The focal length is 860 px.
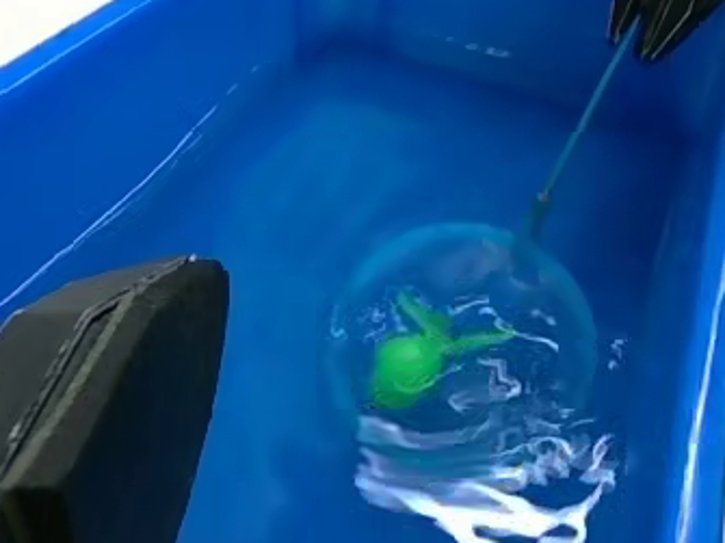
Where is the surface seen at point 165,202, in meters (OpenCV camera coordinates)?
(-0.063, -0.023, 0.289)

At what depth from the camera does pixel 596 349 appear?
0.769 feet

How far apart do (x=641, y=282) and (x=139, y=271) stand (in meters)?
0.20

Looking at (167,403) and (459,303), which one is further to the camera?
(459,303)

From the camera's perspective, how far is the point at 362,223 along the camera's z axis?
0.938 ft

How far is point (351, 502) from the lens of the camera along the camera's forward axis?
0.684 ft

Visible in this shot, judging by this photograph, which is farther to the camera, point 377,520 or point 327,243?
point 327,243

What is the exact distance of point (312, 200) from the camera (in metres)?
0.30

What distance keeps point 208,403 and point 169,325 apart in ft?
0.06

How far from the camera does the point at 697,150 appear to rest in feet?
0.95

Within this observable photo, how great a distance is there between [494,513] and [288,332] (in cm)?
7.8

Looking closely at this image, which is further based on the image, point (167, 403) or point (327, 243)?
point (327, 243)

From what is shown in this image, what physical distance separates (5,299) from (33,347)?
0.18m

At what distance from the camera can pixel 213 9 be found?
0.29 meters

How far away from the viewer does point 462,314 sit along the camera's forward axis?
244 millimetres

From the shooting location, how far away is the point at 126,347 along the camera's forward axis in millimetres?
72

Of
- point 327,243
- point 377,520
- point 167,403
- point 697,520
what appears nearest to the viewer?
point 167,403

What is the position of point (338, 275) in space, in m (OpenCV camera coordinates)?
(-0.007, 0.001, 0.264)

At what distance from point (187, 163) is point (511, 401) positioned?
14.4cm

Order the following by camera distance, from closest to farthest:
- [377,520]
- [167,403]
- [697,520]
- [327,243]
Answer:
1. [167,403]
2. [697,520]
3. [377,520]
4. [327,243]

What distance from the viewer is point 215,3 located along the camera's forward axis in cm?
28.6

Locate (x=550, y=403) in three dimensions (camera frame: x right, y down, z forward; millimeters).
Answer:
(49, 35, 224)

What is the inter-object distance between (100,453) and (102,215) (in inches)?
8.41
